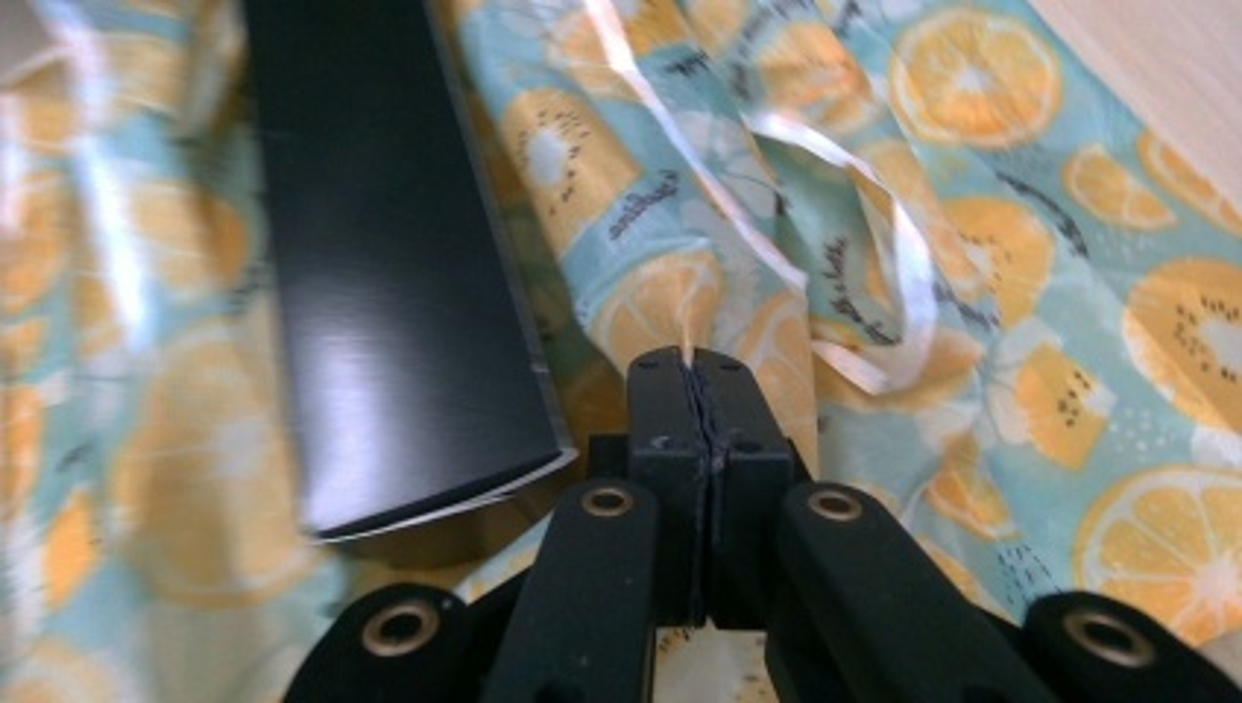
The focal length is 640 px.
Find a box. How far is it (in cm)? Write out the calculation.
Pixel: (396, 294)
Endpoints: (277, 273), (504, 243)
Size in pixels = sqrt((504 - 277)^2 + (273 - 243)^2) = 229 px
Real size: about 4.9 cm
Distance = focal length * real size / size in pixels = 640 * 4.9 / 229 = 13.7 cm
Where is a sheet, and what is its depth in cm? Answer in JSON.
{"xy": [1026, 382], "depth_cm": 16.7}
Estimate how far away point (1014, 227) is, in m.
0.18
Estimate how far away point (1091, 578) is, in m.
0.15
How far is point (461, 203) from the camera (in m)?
0.14
